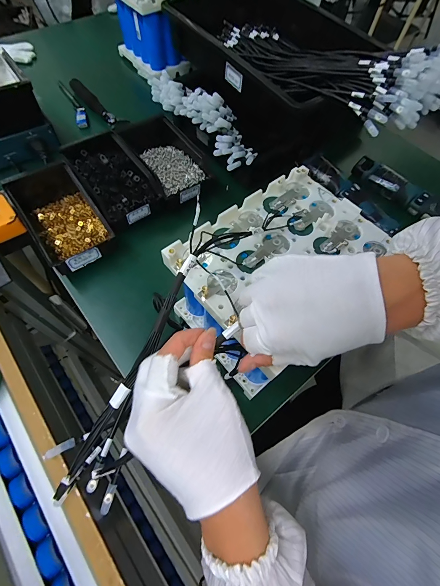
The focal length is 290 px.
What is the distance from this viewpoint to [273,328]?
0.693 ft

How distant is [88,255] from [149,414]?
1.098 ft

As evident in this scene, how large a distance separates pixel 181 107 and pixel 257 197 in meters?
0.28

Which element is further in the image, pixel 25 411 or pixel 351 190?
pixel 351 190

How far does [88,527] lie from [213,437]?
0.728 ft

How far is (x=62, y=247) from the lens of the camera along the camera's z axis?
18.70 inches

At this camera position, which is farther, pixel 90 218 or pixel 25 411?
pixel 90 218

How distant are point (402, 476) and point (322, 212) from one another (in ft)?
0.95

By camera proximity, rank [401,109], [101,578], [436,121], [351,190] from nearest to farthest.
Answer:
[101,578] < [401,109] < [351,190] < [436,121]

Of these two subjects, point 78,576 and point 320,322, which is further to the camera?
point 78,576

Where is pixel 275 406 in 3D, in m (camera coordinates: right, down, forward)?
(0.077, 0.158, 0.399)

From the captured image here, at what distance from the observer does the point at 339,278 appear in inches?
8.30

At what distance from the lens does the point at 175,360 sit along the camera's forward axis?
0.21 m

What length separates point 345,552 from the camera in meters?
0.26

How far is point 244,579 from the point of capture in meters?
0.17

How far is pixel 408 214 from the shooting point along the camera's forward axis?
561 mm

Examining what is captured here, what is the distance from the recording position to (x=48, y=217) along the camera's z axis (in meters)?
0.50

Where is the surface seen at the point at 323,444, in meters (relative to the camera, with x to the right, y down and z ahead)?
(0.161, 0.237, 0.445)

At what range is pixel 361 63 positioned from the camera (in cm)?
47.1

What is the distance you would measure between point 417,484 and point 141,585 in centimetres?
30.0

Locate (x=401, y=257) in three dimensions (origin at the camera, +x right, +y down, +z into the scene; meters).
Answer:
(0.134, -0.026, 0.213)

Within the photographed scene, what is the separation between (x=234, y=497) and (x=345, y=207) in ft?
1.12

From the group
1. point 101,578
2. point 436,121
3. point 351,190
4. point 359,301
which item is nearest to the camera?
point 359,301
